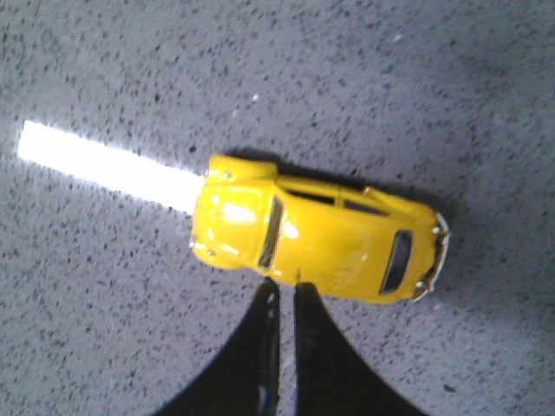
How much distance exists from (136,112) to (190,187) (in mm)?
41

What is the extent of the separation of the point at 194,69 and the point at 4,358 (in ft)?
0.570

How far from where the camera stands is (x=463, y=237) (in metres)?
0.192

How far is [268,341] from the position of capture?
85 mm

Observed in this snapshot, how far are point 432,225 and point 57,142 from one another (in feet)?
0.562

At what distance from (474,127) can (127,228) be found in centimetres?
16.3

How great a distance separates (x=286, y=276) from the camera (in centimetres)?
16.2

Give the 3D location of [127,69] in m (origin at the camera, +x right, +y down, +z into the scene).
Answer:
(-0.068, -0.058, 0.190)

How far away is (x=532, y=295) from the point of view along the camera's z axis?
0.194 metres

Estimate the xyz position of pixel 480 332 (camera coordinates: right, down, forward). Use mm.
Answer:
(92, 62, 198)

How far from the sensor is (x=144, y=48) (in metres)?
0.188

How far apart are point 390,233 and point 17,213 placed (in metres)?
0.173

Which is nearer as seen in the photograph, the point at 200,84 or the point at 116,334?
the point at 200,84

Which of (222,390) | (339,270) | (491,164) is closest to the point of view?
(222,390)

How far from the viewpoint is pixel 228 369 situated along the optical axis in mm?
73

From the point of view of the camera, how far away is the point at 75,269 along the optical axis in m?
0.207

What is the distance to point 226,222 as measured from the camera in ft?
0.554

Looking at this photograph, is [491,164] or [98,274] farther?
[98,274]

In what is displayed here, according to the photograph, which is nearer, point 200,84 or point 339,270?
point 339,270

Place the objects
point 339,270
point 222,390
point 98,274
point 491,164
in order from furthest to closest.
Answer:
1. point 98,274
2. point 491,164
3. point 339,270
4. point 222,390

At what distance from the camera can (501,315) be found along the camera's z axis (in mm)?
196

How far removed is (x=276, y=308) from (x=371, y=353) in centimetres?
12.3

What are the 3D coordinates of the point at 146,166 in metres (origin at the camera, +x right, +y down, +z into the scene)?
(-0.062, -0.015, 0.197)
